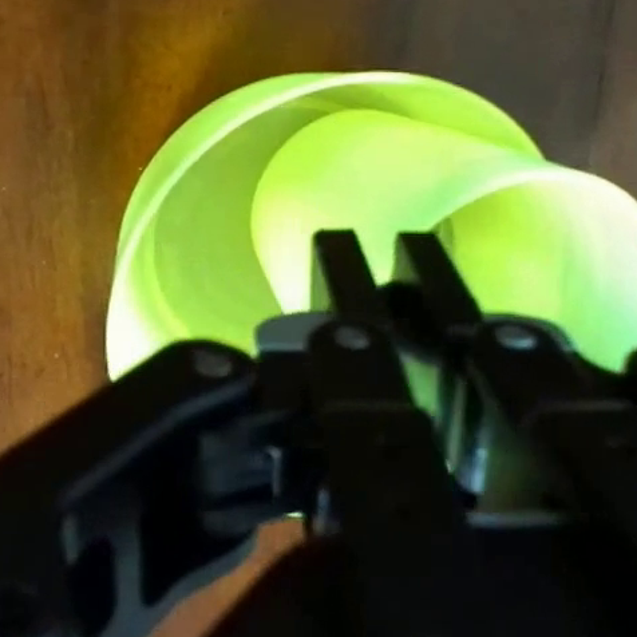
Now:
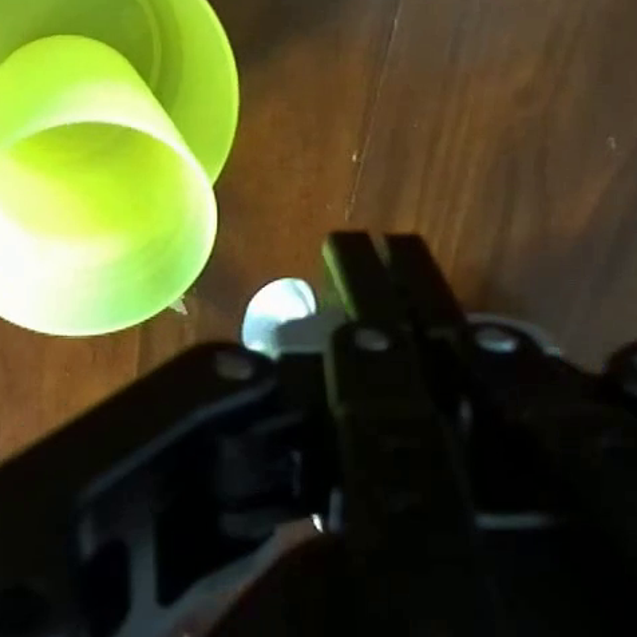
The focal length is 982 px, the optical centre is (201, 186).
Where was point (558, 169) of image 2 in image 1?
out of view
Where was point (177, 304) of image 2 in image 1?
hidden
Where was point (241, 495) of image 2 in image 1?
on the gripper
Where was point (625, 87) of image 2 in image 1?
out of view
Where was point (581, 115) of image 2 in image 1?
out of view
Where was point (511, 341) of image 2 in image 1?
on the gripper
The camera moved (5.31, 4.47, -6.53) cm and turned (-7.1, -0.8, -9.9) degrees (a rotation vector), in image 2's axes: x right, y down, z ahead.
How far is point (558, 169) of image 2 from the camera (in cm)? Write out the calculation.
Match in image 1: out of view, so can't triangulate
Depth ≈ 41.9 cm
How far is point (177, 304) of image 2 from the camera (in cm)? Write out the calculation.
Match in image 1: hidden, so can't triangulate
Depth ≈ 41.8 cm
